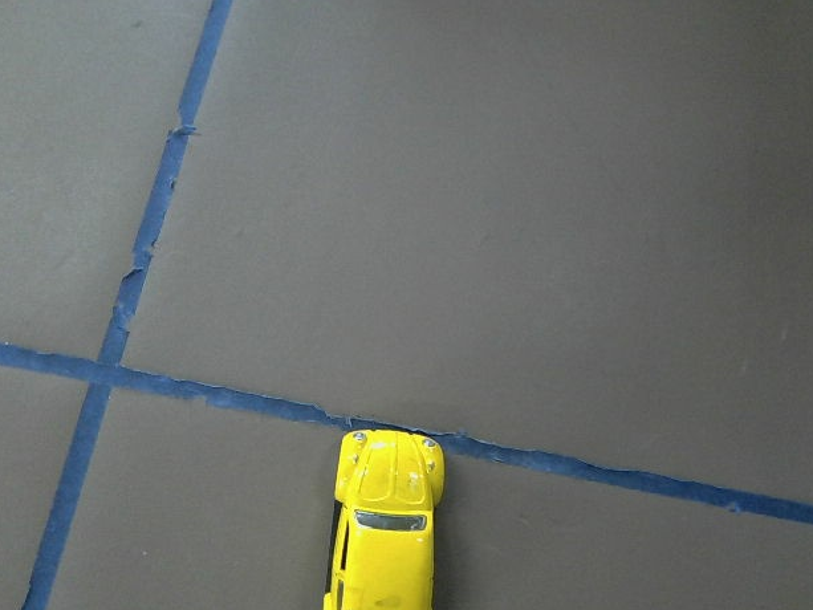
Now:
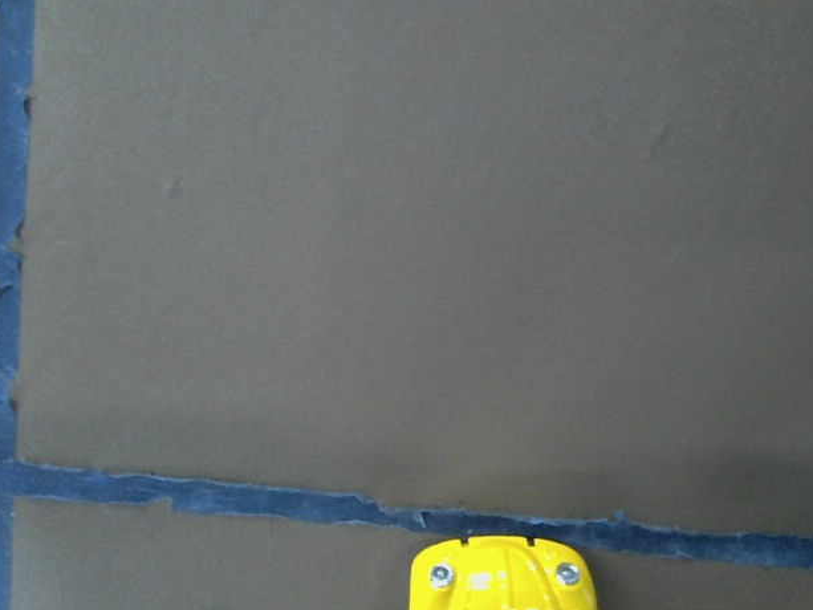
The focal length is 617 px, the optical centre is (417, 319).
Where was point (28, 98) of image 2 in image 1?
[174, 182]
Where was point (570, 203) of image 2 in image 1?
[441, 262]
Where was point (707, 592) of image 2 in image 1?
[512, 484]
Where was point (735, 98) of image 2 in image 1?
[523, 223]
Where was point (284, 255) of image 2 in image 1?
[292, 271]
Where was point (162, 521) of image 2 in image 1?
[198, 410]
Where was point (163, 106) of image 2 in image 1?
[242, 194]
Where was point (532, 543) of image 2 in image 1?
[411, 434]
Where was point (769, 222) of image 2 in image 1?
[541, 282]
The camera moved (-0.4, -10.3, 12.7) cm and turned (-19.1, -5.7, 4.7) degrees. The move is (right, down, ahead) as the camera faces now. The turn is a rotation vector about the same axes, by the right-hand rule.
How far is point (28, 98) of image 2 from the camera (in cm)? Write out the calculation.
In image 1: (174, 182)
Lens distortion: small
With the camera's turn undone = (174, 182) rotated by (19.1, 5.7, -4.7) degrees = (195, -29)
Shift in x = 195 - 28 = 167 px
Pixels from centre = 195 - 417 = -222 px
Depth = (focal length * move right - pixels from centre * move ahead) / shift = (617 * (-0.4) - (-222) * 12.7) / 167 = (-246.8 - (-2819.4)) / 167 = 2572.6 / 167 = 15.4 cm
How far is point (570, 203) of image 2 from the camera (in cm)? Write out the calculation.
In image 1: (441, 262)
Lens distortion: small
With the camera's turn undone = (441, 262) rotated by (19.1, 5.7, -4.7) degrees = (494, 33)
Shift in y = 33 - 203 = -170 px
Pixels from centre = 33 - 319 = -286 px
Depth = (focal length * move down - pixels from centre * move ahead) / shift = (617 * (-10.3) - (-286) * 12.7) / (-170) = (-6355.1 - (-3632.2)) / (-170) = -2722.9 / (-170) = 16.0 cm
